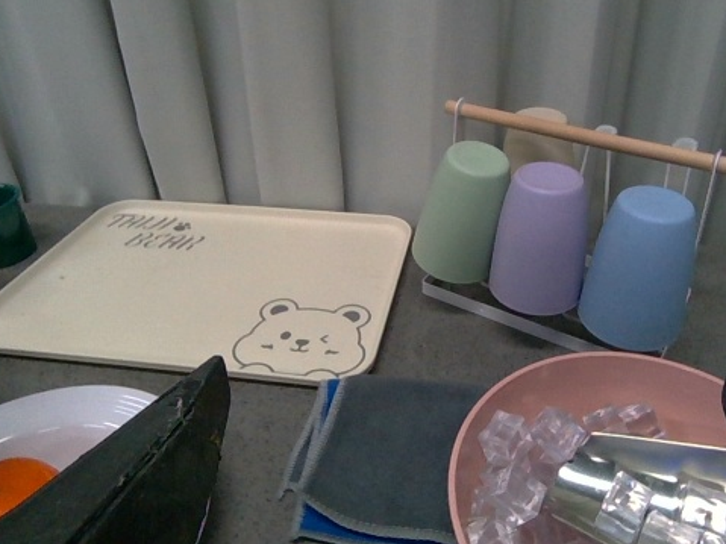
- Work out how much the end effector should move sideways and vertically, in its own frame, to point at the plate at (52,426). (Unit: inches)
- Left by 10.5 inches, then down by 10.3 inches
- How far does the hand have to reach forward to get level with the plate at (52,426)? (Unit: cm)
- 22.5 centimetres
